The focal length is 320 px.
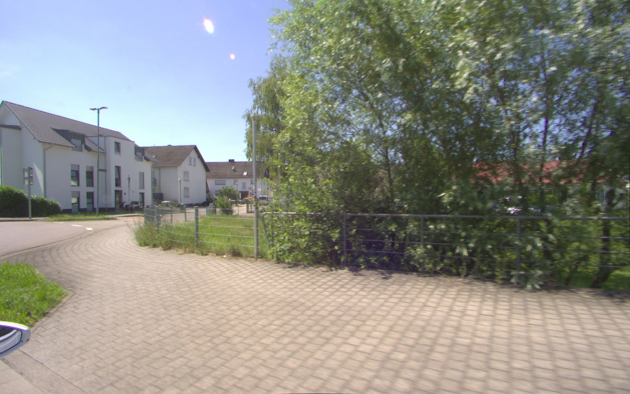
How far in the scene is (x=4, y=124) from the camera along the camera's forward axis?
3508 cm

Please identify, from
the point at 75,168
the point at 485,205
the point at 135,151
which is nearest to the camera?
the point at 485,205

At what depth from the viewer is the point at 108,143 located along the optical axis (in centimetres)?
3795

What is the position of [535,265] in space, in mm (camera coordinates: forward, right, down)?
(5094, 3478, 953)

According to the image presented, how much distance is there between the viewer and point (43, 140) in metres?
30.3

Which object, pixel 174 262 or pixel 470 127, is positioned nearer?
pixel 470 127

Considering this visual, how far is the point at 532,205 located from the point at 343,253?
3361 millimetres

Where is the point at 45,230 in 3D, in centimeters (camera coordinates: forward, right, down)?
(1480, -1241, 120)

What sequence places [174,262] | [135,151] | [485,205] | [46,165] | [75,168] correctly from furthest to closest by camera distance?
[135,151], [75,168], [46,165], [174,262], [485,205]

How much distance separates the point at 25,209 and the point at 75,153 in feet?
32.0

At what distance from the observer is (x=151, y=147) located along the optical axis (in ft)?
198

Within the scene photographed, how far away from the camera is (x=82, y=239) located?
1139 cm

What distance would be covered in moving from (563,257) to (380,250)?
310cm

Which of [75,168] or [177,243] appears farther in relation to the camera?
[75,168]

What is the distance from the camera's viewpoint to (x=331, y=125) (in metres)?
6.03

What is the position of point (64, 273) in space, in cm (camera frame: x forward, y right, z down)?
(621, -483, 130)

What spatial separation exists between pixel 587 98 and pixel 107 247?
438 inches

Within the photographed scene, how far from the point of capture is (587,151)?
492 centimetres

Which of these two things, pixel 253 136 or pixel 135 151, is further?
pixel 135 151

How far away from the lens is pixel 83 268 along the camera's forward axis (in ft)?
21.6

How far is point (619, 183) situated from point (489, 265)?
2124mm

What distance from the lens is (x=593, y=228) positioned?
453 cm

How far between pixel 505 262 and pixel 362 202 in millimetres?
2723
